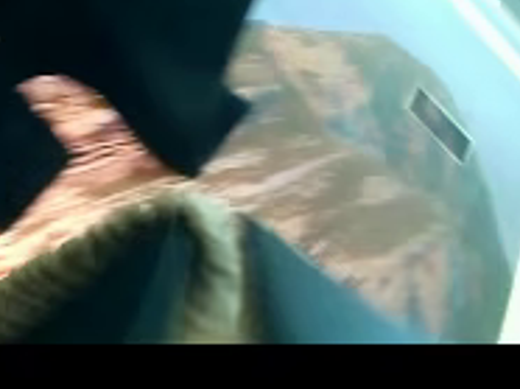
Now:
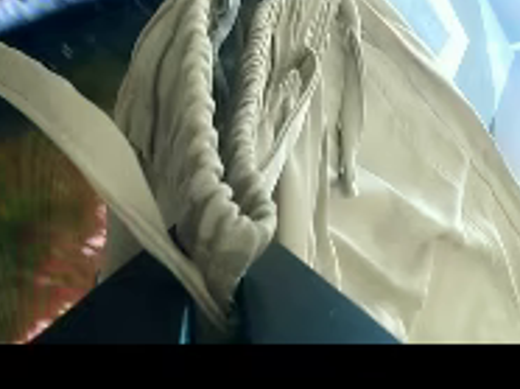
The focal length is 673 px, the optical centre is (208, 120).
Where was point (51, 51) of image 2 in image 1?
out of view
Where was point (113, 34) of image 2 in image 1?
out of view
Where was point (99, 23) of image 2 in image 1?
out of view
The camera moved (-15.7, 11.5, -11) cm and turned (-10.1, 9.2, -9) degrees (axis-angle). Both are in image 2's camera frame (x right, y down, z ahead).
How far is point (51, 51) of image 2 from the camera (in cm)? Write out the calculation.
Same point in image 1: out of view, so can't triangulate
Estimated depth ≈ 26.8 cm
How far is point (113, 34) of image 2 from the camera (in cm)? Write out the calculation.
Same point in image 1: out of view, so can't triangulate
Estimated depth ≈ 28.7 cm
